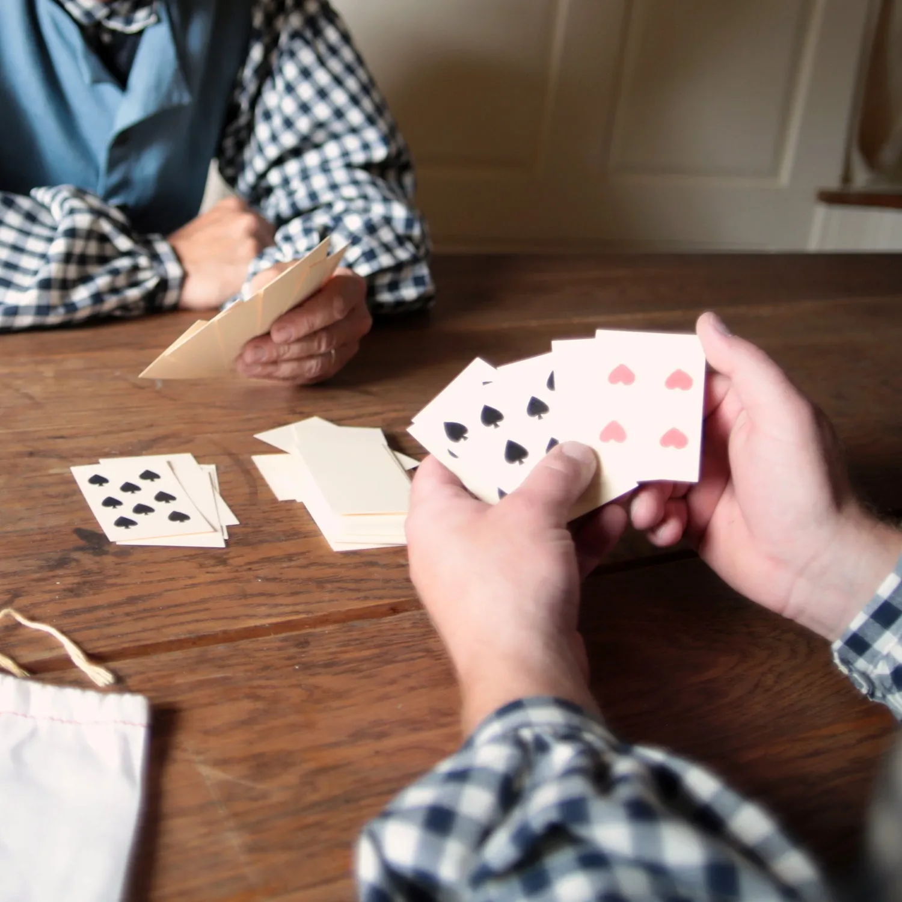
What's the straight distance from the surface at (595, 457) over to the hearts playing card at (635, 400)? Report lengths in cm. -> 4.4 cm
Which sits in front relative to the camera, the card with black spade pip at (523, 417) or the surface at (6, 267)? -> the card with black spade pip at (523, 417)
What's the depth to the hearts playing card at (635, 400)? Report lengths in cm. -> 87.1 cm
